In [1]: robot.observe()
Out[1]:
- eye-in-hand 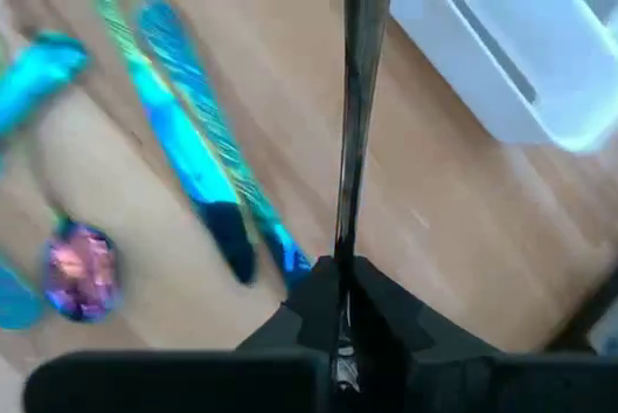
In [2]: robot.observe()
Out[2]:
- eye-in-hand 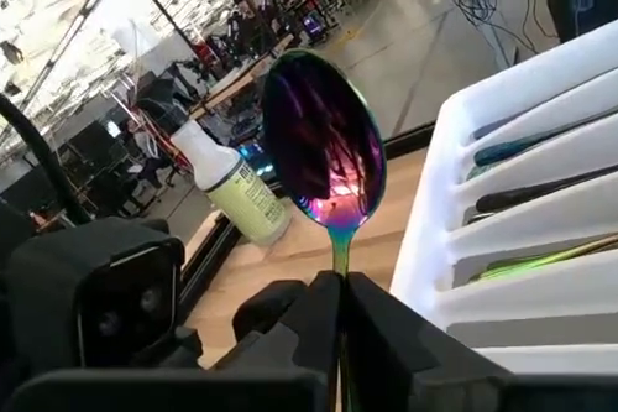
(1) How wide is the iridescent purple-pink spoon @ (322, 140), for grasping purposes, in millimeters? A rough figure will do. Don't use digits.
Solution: thirty millimetres
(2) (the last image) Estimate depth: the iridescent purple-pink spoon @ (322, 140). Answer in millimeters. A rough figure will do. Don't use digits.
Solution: one hundred eight millimetres
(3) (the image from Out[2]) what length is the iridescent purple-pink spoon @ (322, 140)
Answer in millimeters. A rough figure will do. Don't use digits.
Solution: forty-nine millimetres
